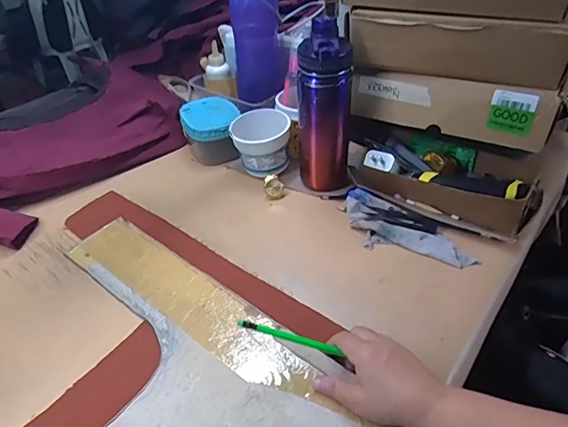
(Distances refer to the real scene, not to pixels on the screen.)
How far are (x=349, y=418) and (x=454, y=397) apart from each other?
0.096 meters

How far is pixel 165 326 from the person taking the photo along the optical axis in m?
0.495

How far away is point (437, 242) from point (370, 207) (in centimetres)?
10.0

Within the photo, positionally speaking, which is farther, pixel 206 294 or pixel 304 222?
pixel 304 222

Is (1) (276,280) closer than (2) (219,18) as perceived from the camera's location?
Yes

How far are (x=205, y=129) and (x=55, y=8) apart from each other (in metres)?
2.120

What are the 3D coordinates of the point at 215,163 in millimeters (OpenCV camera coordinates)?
(-114, -83, 737)

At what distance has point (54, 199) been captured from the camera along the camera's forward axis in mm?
680

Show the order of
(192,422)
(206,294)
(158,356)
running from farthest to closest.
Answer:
(206,294), (158,356), (192,422)

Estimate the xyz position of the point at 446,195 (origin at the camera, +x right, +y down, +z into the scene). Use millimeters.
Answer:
(213, -23, 582)

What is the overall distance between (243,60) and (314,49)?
9.68 inches

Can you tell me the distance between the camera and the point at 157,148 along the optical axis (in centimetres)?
75.2

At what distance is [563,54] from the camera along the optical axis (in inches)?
19.69

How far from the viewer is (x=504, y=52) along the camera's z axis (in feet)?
1.731

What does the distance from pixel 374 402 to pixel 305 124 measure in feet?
1.228

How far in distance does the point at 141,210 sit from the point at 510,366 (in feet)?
1.737

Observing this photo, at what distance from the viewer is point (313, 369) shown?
1.461 ft

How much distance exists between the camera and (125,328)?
0.500 m

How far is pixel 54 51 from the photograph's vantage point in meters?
2.371

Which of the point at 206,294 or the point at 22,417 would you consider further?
the point at 206,294

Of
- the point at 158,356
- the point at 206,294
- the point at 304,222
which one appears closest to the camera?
the point at 158,356

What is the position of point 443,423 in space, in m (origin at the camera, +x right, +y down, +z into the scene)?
(0.130, 0.171, 0.362)

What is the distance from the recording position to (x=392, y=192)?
0.651 metres
